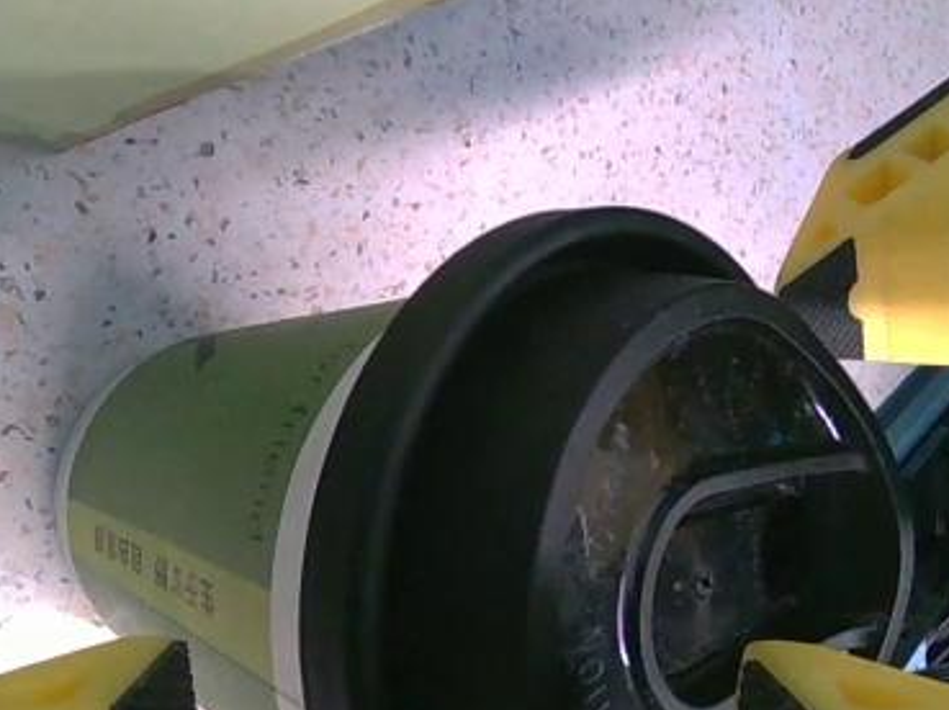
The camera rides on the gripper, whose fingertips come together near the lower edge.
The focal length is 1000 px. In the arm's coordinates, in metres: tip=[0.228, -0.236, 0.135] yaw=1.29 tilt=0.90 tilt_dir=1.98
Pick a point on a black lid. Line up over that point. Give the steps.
Black lid: pixel (636, 479)
Spot straight below the gripper: (451, 688)
Offset right in the image ≈ 0.021 m
Offset up in the image ≈ 0.018 m
Image right, in the arm's axes = (cos(yaw), sin(yaw)) = (cos(1.29), sin(1.29)) = (0.277, 0.961)
Image up, in the arm's axes = (-sin(yaw), cos(yaw)) = (-0.961, 0.277)
Move = offset right * image right + offset up * image up = 0.021 * (0.277, 0.961) + 0.018 * (-0.961, 0.277) = (-0.011, 0.025) m
Goal = tip + move = (0.228, -0.236) + (-0.011, 0.025) = (0.217, -0.211) m
Distance to move = sqrt((-0.011)^2 + 0.025^2) = 0.027 m
Already lined up (within 0.02 m)? 0.027 >= 0.02, so no
